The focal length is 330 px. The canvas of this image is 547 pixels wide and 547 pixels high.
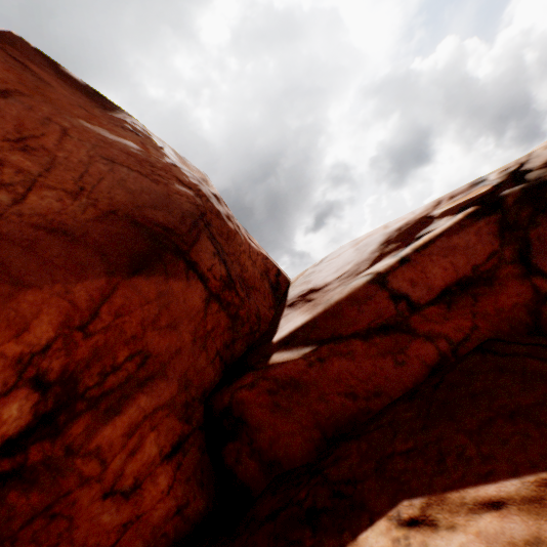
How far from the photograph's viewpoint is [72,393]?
14.6ft

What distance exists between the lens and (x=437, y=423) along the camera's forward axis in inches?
185

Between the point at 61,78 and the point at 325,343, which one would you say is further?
the point at 61,78

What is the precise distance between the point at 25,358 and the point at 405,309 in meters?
6.09

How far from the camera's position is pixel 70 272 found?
4868 mm

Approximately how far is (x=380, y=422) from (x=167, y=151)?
8172mm

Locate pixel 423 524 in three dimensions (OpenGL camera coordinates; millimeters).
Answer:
(1622, -2712, -3656)

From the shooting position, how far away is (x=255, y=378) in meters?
6.05

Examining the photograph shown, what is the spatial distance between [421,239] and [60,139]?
25.0 ft

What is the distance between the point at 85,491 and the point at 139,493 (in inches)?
28.7

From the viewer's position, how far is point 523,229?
648cm

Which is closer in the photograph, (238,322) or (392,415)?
(392,415)

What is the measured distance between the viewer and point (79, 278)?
491cm

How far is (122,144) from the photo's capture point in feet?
23.5

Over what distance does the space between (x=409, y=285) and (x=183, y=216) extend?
4804mm

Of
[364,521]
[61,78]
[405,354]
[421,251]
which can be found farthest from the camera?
[61,78]

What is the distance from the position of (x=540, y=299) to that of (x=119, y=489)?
292 inches

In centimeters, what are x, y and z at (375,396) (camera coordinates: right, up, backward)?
(173, -209, -567)

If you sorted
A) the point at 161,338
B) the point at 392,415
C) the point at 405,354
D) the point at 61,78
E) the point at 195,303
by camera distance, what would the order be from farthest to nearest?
the point at 61,78, the point at 195,303, the point at 405,354, the point at 161,338, the point at 392,415

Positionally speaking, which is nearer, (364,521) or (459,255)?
(364,521)

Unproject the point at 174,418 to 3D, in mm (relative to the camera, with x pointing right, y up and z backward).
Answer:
(-1647, -2407, -5553)

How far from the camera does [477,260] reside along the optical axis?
6465 mm

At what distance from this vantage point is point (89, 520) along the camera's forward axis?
185 inches
